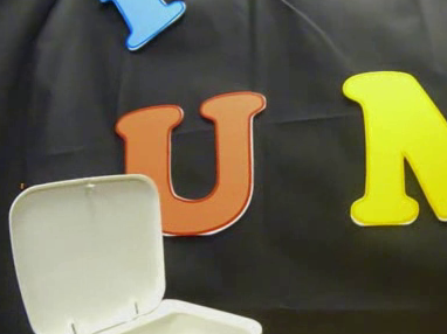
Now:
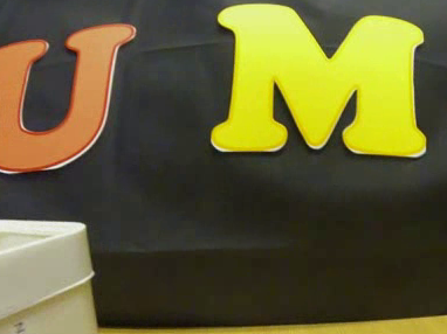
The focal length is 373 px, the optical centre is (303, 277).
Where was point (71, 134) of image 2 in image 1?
[222, 204]
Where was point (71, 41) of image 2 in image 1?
[205, 109]
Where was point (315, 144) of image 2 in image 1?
[444, 216]
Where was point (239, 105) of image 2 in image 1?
[373, 181]
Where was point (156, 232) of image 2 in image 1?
[305, 292]
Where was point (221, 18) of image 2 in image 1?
[346, 89]
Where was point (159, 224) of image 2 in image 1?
[308, 285]
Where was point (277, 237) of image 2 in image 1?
[413, 298]
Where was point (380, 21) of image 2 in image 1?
out of view
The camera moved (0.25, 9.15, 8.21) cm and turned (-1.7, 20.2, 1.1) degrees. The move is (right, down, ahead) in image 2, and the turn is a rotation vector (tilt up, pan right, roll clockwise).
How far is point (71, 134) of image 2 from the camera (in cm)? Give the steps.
In image 1: (222, 204)
Lens distortion: too large to triangulate
Estimated depth: about 47.3 cm
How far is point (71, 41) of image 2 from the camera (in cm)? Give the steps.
In image 1: (205, 109)
Lens distortion: too large to triangulate
Estimated depth: about 42.2 cm
